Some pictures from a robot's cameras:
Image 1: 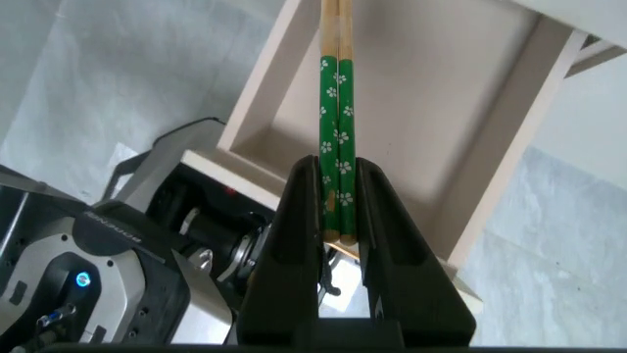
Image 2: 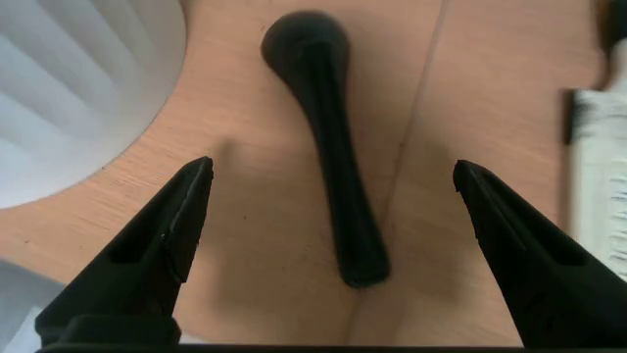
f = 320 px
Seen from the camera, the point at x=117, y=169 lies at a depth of 18 centimetres.
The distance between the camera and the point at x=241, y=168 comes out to 17 centimetres.
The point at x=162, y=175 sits 18 centimetres from the camera.
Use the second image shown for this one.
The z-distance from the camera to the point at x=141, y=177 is 18 centimetres.
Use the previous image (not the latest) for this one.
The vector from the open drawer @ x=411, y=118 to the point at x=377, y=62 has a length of 11 centimetres.
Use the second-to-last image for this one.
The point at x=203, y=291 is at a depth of 32 centimetres.
